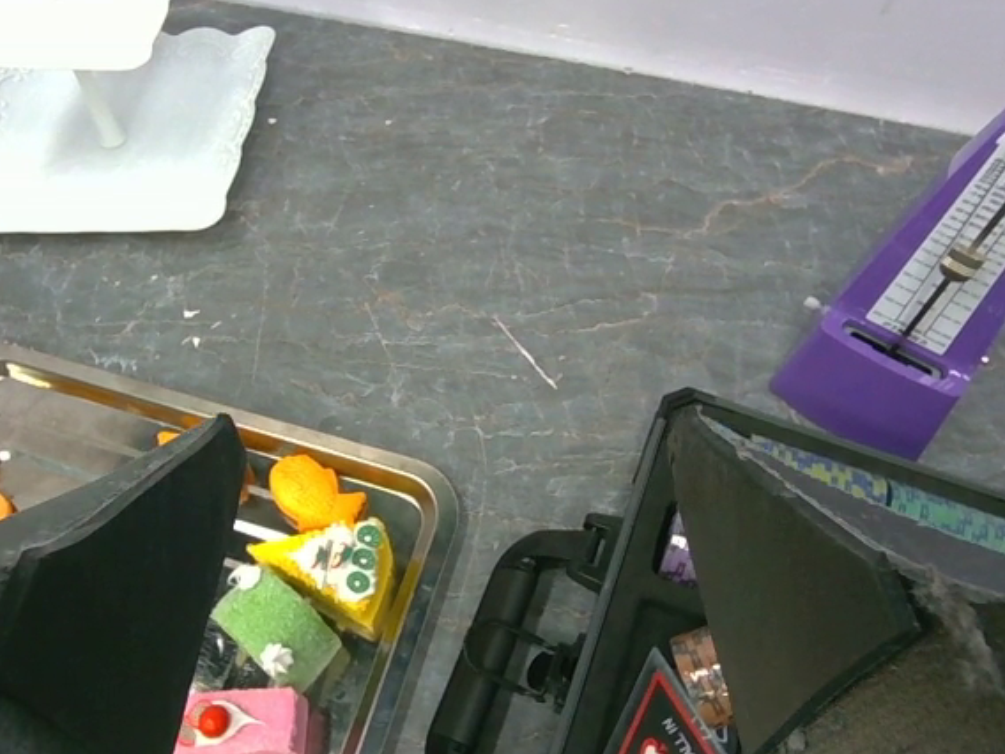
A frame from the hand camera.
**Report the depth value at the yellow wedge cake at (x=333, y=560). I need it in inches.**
15.1 in.

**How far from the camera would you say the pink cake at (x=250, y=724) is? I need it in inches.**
It's roughly 13.7 in from the lens.

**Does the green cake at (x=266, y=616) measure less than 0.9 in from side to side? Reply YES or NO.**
NO

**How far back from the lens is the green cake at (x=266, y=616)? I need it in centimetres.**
It's about 36.2 cm away.

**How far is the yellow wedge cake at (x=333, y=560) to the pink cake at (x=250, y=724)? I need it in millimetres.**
Around 82 mm, point to point.

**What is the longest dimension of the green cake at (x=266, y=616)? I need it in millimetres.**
I'd say 63 mm.

